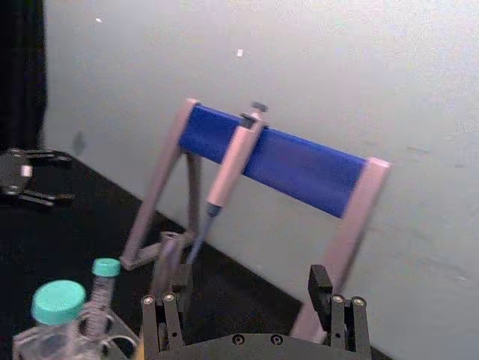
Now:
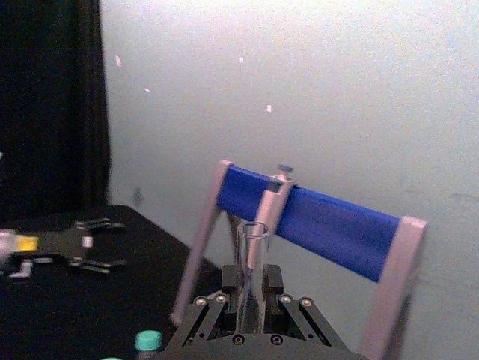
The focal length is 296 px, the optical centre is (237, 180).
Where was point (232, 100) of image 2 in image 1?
[199, 40]
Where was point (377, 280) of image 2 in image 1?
[340, 216]
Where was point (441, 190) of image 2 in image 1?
[396, 143]
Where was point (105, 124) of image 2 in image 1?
[41, 56]
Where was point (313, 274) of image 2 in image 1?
[268, 223]
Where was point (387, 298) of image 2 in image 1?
[347, 231]
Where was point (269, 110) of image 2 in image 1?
[239, 55]
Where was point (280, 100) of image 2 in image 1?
[252, 44]
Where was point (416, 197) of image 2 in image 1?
[374, 149]
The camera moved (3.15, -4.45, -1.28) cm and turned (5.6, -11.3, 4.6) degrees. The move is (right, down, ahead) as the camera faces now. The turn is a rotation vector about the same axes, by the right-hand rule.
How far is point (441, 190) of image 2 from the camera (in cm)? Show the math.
Same point in image 1: (396, 143)
Lens distortion: small
Corrected for the turn = (396, 143) rotated by (-5.6, 11.3, -4.6) degrees = (476, 152)
Parallax in y = 152 − 190 = -38 px
Pixels from centre = 152 − 180 = -28 px
Depth = (focal length × move down − pixels from centre × move ahead) ÷ parallax = (296 × (-4.45) − (-28) × (-1.28)) ÷ (-38) = (-1317.2 − 35.84) ÷ (-38) = -1353.04 ÷ (-38) = 35.6 cm
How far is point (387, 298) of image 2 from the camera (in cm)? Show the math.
Same point in image 1: (347, 231)
Lens distortion: small
Corrected for the turn = (347, 231) rotated by (-5.6, 11.3, -4.6) degrees = (429, 256)
Parallax in x = 429 − 387 = 42 px
Pixels from centre = 429 − 237 = 192 px
Depth = (focal length × move right − pixels from centre × move ahead) ÷ parallax = (296 × 3.15 − 192 × (-1.28)) ÷ 42 = (932.4 − (-245.76)) ÷ 42 = 1178.16 ÷ 42 = 28.1 cm
